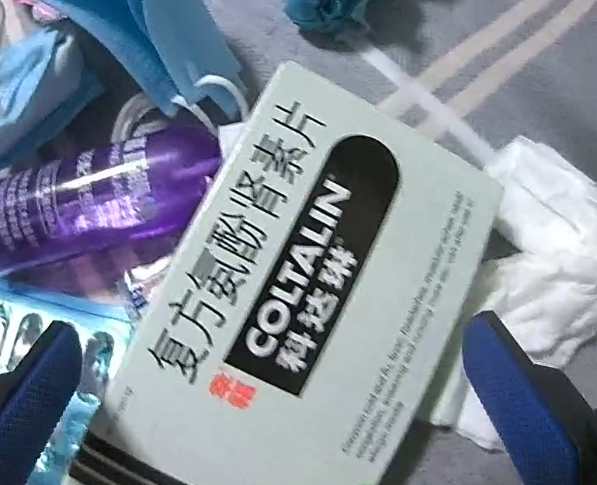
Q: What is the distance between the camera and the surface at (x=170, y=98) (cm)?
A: 13.5
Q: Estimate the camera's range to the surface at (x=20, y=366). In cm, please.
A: 8.5
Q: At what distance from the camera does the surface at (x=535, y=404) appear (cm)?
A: 7.9
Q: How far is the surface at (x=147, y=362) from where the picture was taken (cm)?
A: 10.4
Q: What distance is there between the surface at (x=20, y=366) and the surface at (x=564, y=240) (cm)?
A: 15.1
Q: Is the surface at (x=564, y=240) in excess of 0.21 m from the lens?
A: No.
